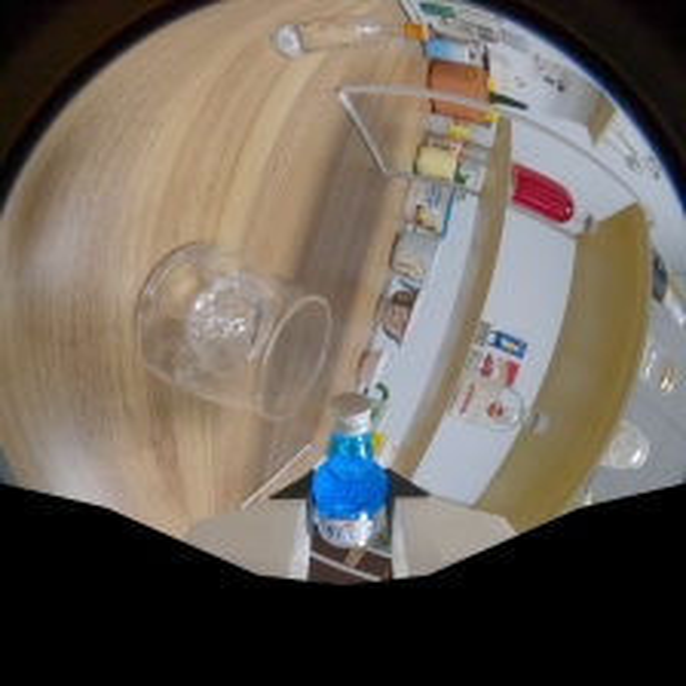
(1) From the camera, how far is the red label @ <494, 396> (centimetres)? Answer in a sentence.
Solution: Along the camera's viewing axis, the red label @ <494, 396> is 17.5 centimetres out.
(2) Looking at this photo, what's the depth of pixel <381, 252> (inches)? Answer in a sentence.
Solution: In this image, the depth of pixel <381, 252> is roughly 19.1 inches.
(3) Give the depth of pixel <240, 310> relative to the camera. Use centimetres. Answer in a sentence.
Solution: Pixel <240, 310> sits 10.2 centimetres from the camera.
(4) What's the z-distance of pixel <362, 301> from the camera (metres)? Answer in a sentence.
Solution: Pixel <362, 301> lies at roughly 0.480 metres from the camera.
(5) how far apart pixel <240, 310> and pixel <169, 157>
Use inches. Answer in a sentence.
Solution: The direct distance between pixel <240, 310> and pixel <169, 157> works out to 3.6 inches.
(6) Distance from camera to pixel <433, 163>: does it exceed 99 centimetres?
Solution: no
